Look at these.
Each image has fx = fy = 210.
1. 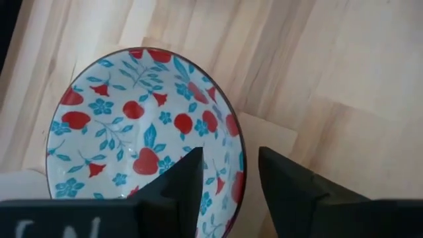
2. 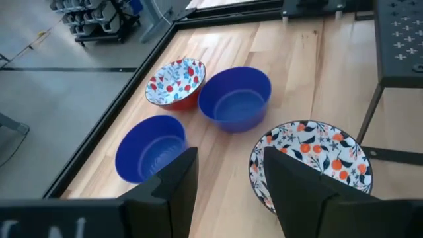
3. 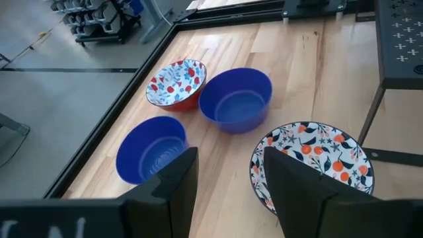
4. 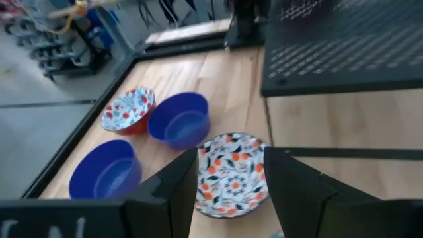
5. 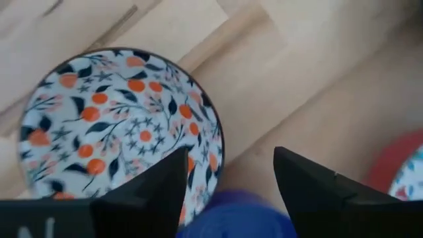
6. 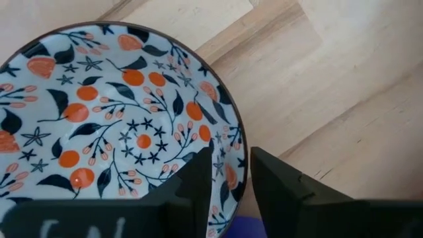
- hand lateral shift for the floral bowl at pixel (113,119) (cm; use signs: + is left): +7.0
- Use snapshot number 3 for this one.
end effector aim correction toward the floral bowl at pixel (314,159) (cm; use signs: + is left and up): [-11.7, -8.2]
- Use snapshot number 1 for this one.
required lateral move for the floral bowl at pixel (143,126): left
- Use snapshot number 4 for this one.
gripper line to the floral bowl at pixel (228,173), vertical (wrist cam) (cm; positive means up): -12.7
